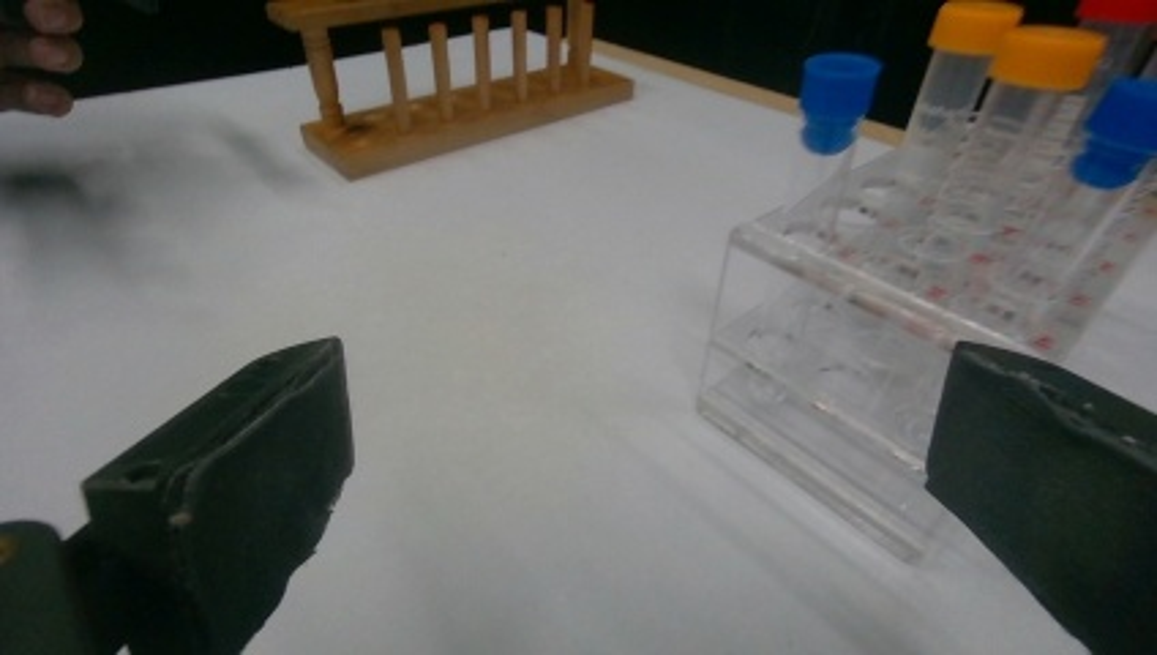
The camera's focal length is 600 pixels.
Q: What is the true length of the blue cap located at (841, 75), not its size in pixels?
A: 24 mm.
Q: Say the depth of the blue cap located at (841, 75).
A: 131 mm.
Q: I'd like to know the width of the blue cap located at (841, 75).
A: 15 mm.
